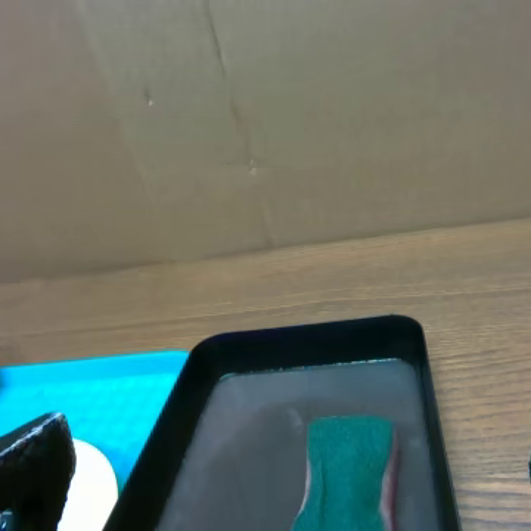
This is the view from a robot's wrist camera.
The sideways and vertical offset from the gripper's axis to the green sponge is 3.0 cm to the right and 14.5 cm down.
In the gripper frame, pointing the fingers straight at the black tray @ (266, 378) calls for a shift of 3.0 cm to the left and 18.4 cm down.
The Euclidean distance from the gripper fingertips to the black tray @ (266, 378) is 31.6 cm.
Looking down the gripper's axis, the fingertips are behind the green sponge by 14.5 cm.
